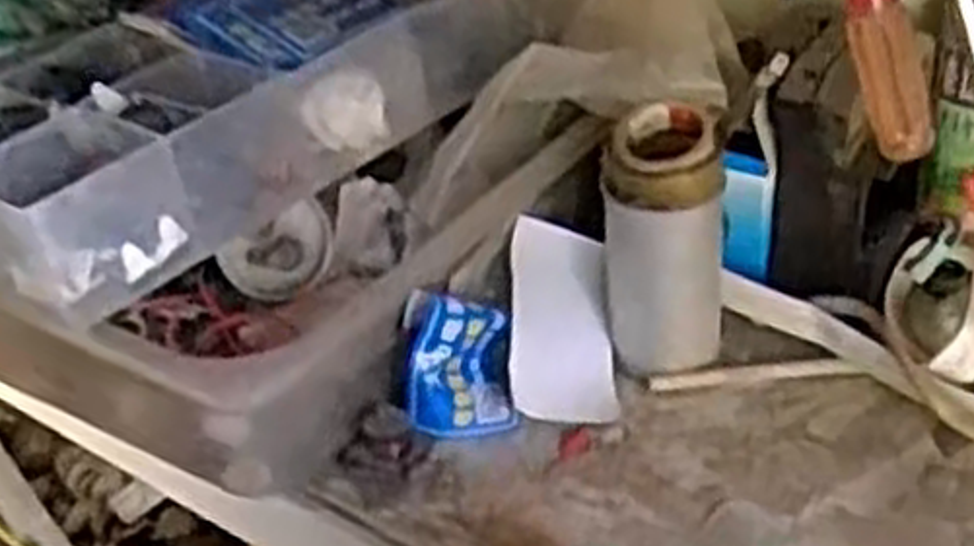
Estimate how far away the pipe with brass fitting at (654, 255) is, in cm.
70.5
